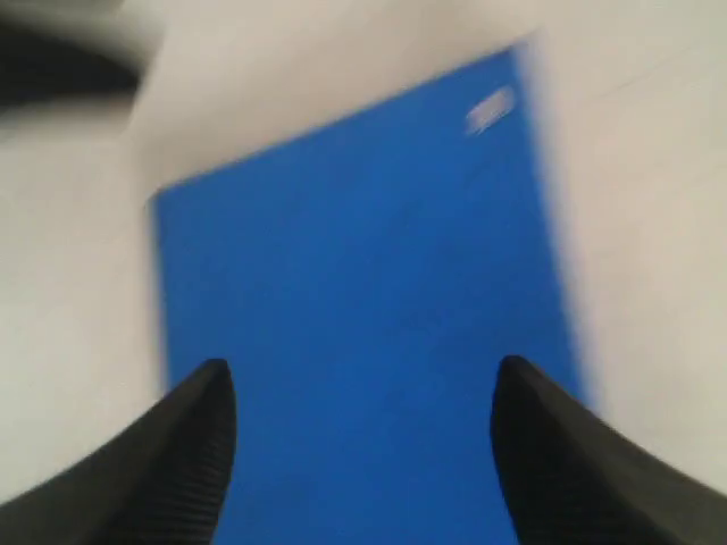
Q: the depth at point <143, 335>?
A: 23.7 centimeters.
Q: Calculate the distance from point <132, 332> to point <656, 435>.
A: 19.9 centimeters.
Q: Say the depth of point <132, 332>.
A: 23.9 centimeters.
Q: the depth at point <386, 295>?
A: 20.4 centimeters.
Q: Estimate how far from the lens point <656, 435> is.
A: 17.3 centimeters.
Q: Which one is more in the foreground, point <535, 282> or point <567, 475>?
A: Point <567, 475>.
